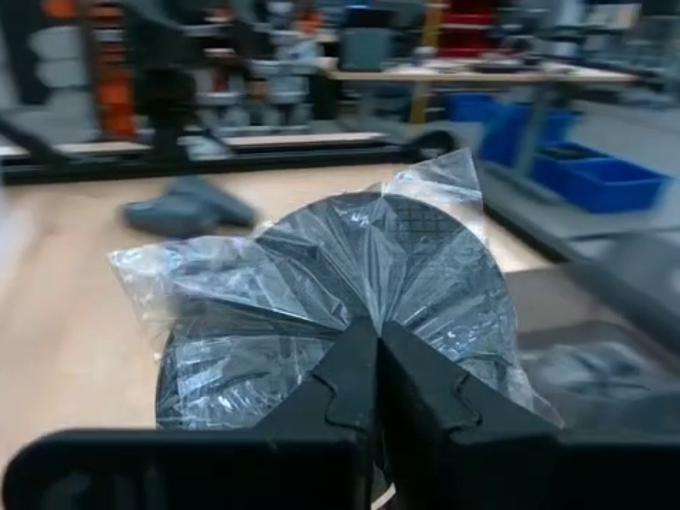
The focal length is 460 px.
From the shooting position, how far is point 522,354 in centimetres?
33.7

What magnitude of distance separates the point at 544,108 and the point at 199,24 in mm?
2825

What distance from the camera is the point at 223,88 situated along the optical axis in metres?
2.070

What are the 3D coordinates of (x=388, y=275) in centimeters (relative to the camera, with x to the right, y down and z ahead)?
(1.2, 0.5, 11.9)

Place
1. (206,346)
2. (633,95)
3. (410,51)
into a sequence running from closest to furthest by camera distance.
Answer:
(206,346), (410,51), (633,95)

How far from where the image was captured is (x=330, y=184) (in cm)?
62.8

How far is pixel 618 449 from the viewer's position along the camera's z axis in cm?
3.5

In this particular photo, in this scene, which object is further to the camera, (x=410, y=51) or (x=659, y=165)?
(x=659, y=165)

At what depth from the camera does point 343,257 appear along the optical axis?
12.3cm

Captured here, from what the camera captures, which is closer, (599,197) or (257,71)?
(257,71)

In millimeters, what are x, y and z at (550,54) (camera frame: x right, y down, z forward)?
(1347, -1285, 2977)

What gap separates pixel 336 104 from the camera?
3348 mm

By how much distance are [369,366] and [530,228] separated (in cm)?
46.4

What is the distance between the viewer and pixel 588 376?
0.320 metres

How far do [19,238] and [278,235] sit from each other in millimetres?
442

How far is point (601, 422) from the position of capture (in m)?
0.268

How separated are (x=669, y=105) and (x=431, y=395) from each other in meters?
6.315

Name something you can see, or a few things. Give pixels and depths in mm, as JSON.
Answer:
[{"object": "dark grey round packet", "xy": [339, 306], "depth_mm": 117}]
